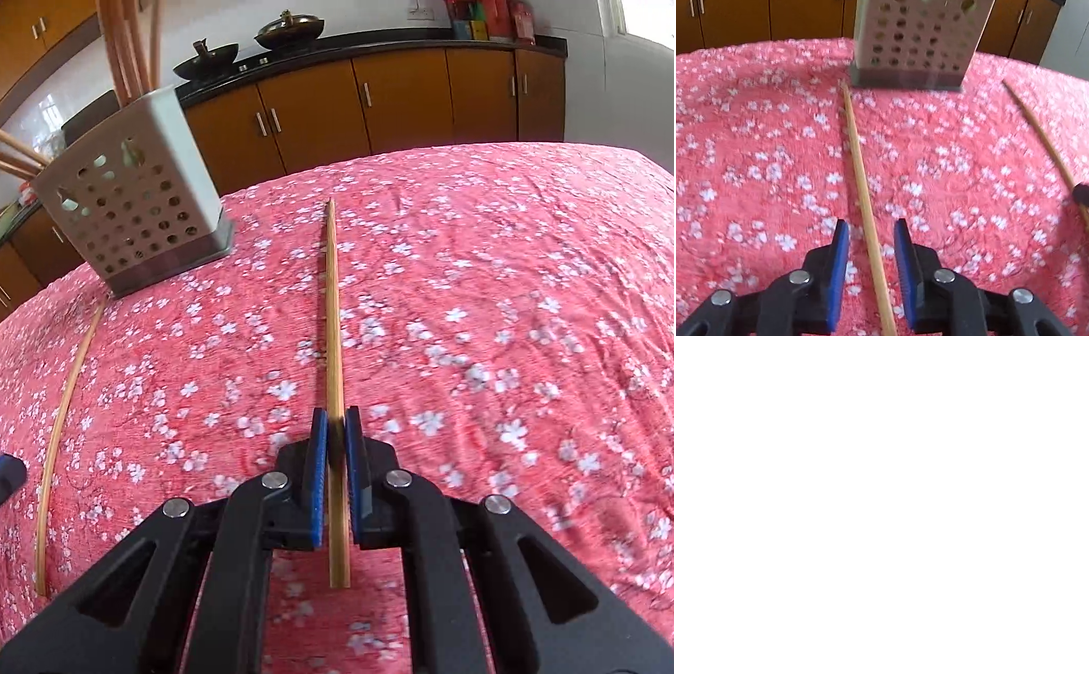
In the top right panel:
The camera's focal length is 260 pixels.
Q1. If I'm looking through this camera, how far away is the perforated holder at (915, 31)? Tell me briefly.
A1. Depth: 22 centimeters.

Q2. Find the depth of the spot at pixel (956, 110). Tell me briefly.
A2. About 26 centimeters from the camera.

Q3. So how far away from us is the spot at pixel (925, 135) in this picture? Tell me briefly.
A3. About 22 centimeters.

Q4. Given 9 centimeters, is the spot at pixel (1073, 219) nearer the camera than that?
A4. No.

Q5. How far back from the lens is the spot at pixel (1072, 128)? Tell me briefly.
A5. Roughly 29 centimeters from the viewpoint.

